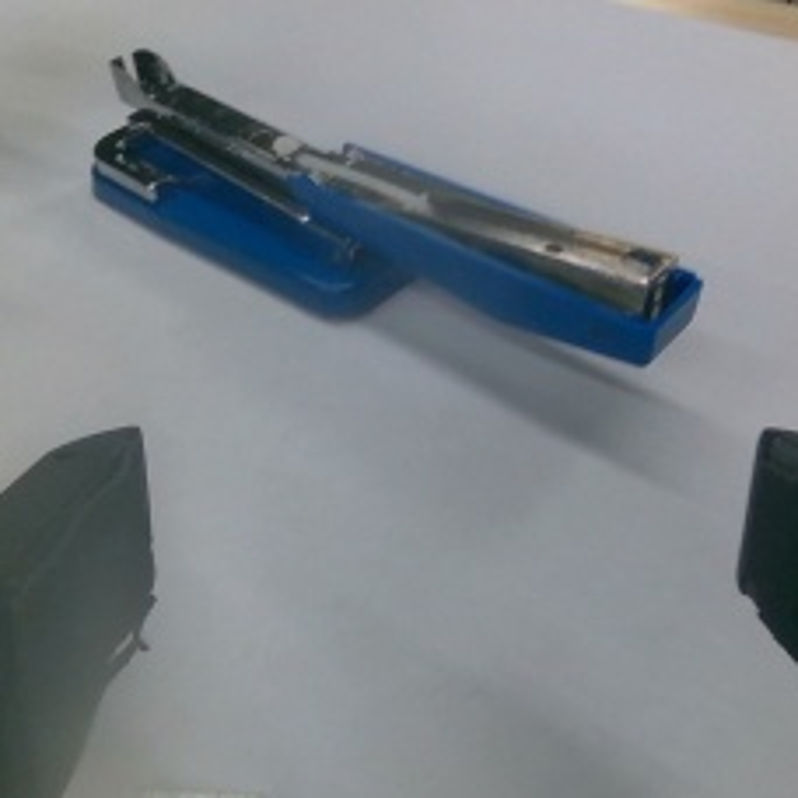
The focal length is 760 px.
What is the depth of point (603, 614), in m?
0.151
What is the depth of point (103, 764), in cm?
13.8
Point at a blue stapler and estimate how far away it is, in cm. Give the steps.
Location: (334, 222)
Opposite edges: (353, 315), (410, 168)
Apparent span = sqrt((410 - 353)**2 + (315 - 168)**2) = 158 px
Physical span ~ 4.3 cm
Depth = focal length * physical span / apparent span = 760 * 4.3 / 158 = 20.7 cm
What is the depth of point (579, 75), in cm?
31.4
